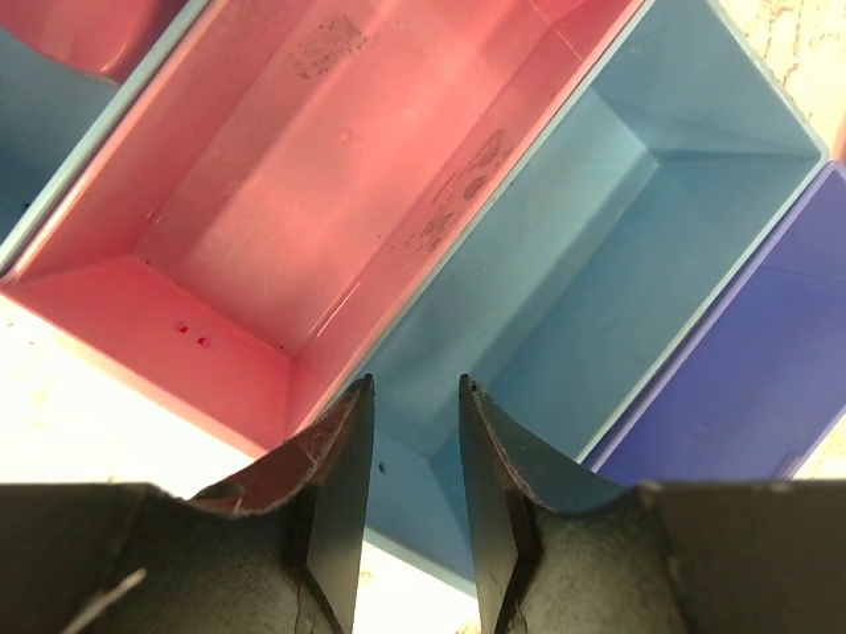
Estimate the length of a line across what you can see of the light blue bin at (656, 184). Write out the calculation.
Physical size ≈ 17.2 cm
Opposite edges: (370, 538), (756, 58)
Apparent size = √((756 − 370)² + (538 − 58)²) = 616 px
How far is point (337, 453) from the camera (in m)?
0.090
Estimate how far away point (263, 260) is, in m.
0.187
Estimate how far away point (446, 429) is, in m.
0.218
